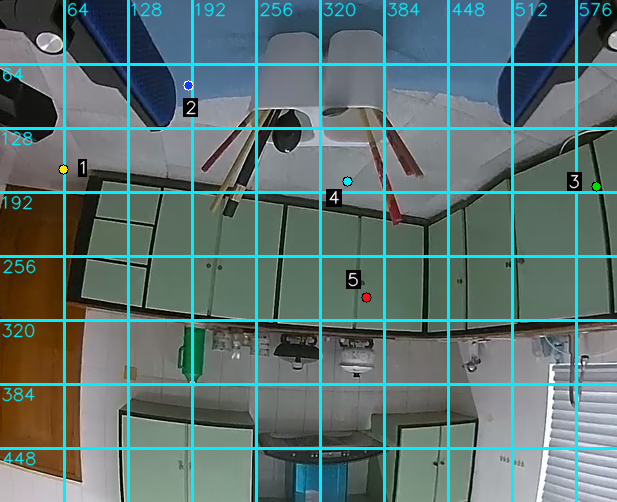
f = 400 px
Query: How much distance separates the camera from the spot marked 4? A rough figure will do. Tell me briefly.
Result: About 2.1 m from the camera.
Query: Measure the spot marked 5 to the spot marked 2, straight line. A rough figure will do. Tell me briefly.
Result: Roughly 2.0 m.
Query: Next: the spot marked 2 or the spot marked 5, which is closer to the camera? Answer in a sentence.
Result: It's the spot marked 2.
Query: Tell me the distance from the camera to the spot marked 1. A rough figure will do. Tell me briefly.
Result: 2.1 m or so.
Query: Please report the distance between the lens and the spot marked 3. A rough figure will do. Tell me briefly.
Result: Looks like 1.2 m.
